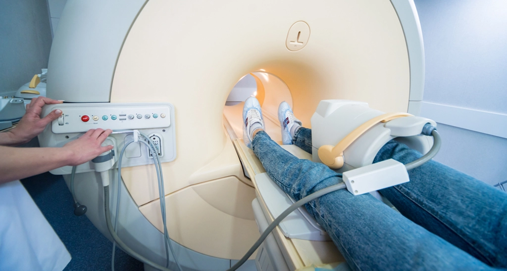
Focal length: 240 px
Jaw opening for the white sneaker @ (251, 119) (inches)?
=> 4.3
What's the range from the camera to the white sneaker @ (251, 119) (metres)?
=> 1.206
